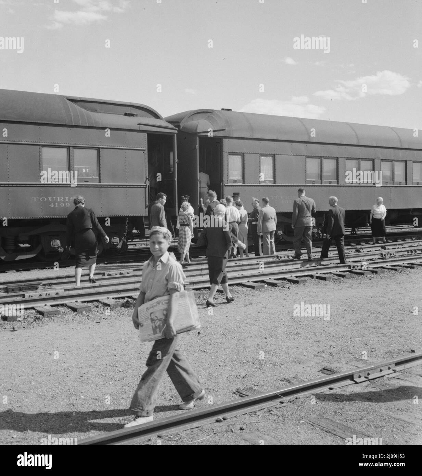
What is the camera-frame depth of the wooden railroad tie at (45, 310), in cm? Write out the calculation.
Edge pixels: (36, 312), (59, 309)
Actual size across the view ~ 34.7 cm
Size in the image = sqrt((59 - 36)**2 + (312 - 309)**2) = 23 px
Focal length ~ 530 px
Depth = focal length * actual size / size in the image = 530 * 34.7 / 23 = 799.6 cm
